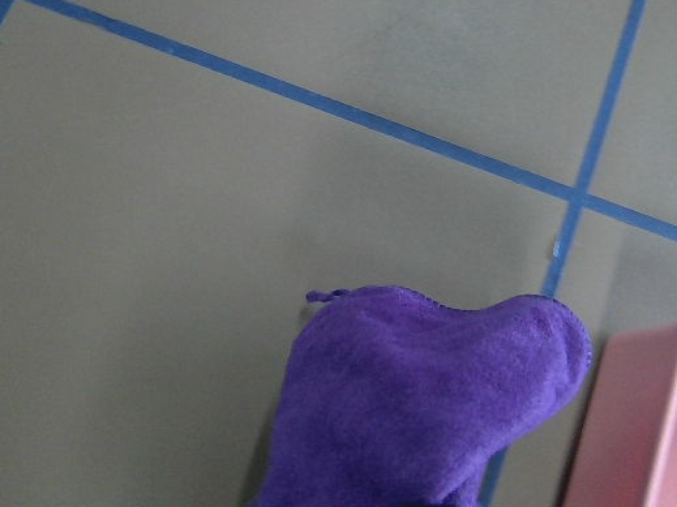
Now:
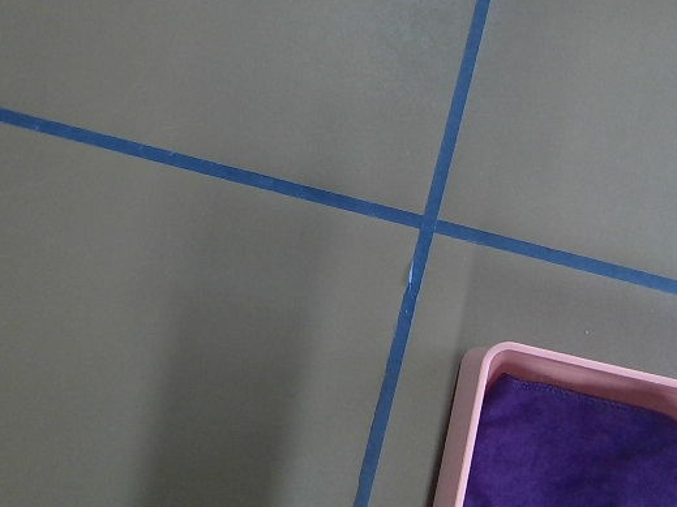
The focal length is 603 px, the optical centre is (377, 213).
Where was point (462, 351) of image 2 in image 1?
[606, 334]
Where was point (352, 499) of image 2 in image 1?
[483, 483]
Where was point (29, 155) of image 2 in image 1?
[160, 79]
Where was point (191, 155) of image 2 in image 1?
[333, 99]
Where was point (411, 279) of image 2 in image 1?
[556, 253]
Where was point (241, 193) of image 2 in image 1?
[384, 144]
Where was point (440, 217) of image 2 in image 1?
[590, 191]
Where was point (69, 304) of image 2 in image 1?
[192, 242]
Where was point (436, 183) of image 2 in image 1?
[587, 155]
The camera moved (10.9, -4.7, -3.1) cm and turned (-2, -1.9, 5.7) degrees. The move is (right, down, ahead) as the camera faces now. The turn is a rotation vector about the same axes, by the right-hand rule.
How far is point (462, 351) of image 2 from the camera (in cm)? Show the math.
Match in image 1: (606, 334)
Lens distortion: small
With the camera's turn undone = (606, 334) rotated by (2, 1.9, -5.7) degrees = (638, 289)
Parallax in x = 638 - 462 = 176 px
Pixels from centre = 638 - 377 = 261 px
Depth = (focal length * move right - pixels from centre * move ahead) / parallax = (603 * 10.9 - 261 * (-3.1)) / 176 = (6572.7 - (-809.1)) / 176 = 7381.8 / 176 = 41.9 cm
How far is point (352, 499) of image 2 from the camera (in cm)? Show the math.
Match in image 1: (483, 483)
Lens distortion: small
With the camera's turn undone = (483, 483) rotated by (2, 1.9, -5.7) degrees = (527, 447)
Parallax in x = 527 - 352 = 175 px
Pixels from centre = 527 - 377 = 150 px
Depth = (focal length * move right - pixels from centre * move ahead) / parallax = (603 * 10.9 - 150 * (-3.1)) / 175 = (6572.7 - (-465)) / 175 = 7037.7 / 175 = 40.2 cm
